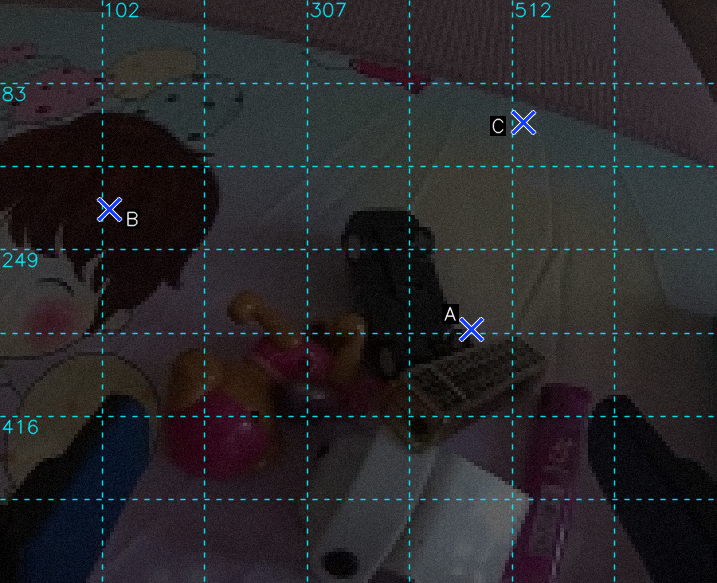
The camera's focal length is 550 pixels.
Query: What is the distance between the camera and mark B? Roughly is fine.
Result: 23 cm.
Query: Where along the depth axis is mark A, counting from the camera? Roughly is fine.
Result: 22 cm.
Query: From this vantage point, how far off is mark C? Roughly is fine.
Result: 31 cm.
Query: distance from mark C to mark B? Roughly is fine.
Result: 24 cm.
